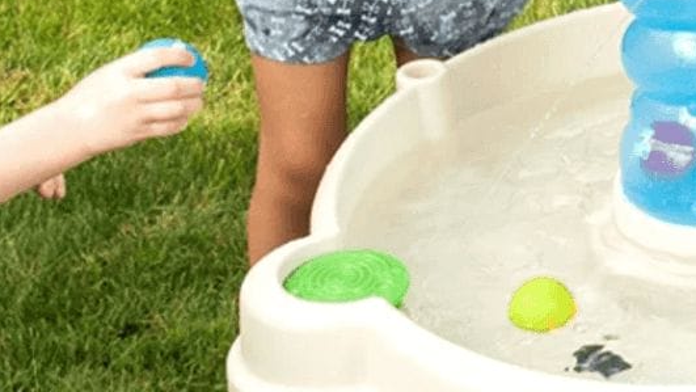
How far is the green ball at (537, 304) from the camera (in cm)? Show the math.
Edge pixels: (507, 305), (577, 305)
Real span ≈ 7.5 cm
Apparent span = 577 − 507 = 70 px
Focal length ≈ 2130 px
Distance from the camera = focal length × real span ÷ apparent span = 2130 × 7.5 ÷ 70 = 228.2 cm
